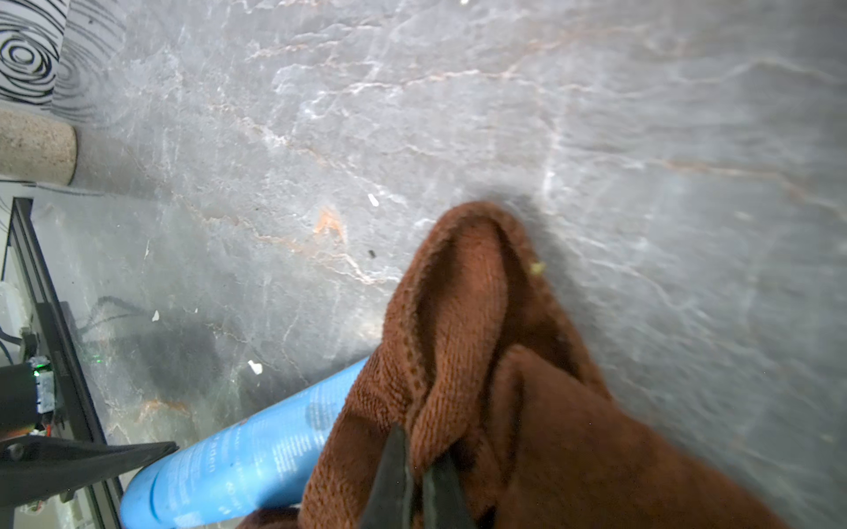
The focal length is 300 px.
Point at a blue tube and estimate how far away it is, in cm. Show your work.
Position in the image: (245, 469)
Opposite edges: (235, 424), (276, 506)
Size in the image = √((276 − 235)² + (506 − 424)²) = 92 px
Actual size ≈ 3.4 cm
Distance = focal length × actual size ÷ size in the image = 300 × 3.4 ÷ 92 = 11.1 cm
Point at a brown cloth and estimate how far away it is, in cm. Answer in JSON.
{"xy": [481, 371], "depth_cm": 7.5}
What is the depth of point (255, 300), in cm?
15.6
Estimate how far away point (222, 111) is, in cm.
17.5
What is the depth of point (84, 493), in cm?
26.3
